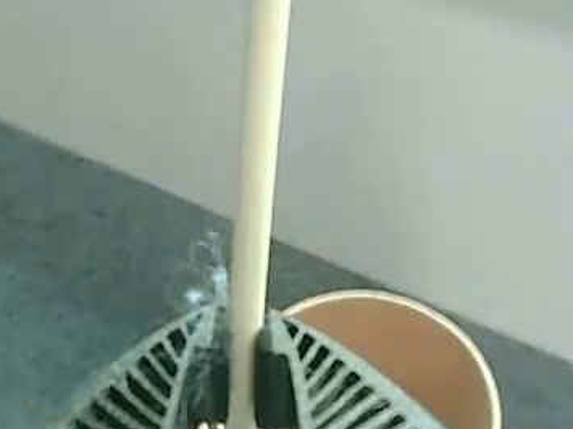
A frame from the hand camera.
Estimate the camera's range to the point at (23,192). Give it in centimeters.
Approximately 57.7 cm
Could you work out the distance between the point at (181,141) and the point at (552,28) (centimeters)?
Approximately 27.9 cm
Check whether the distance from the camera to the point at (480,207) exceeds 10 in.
Yes
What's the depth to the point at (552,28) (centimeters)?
Approximately 33.8 cm
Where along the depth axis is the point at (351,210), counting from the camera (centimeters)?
Approximately 47.9 cm
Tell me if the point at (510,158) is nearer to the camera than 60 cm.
Yes
